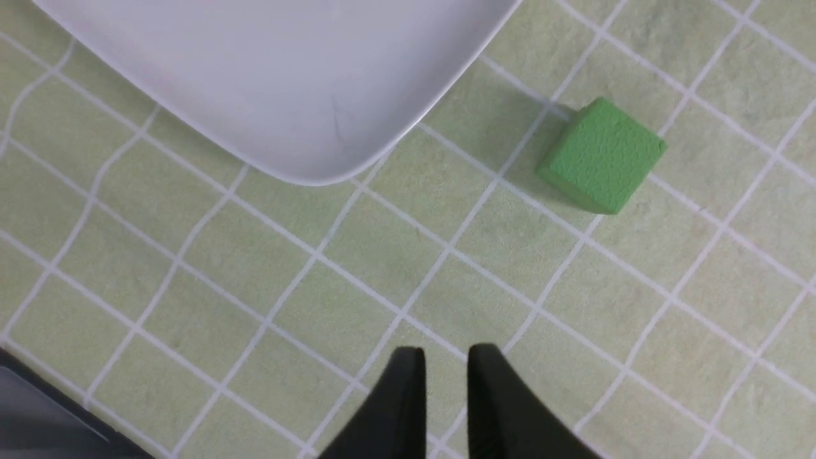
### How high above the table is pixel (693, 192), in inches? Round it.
0

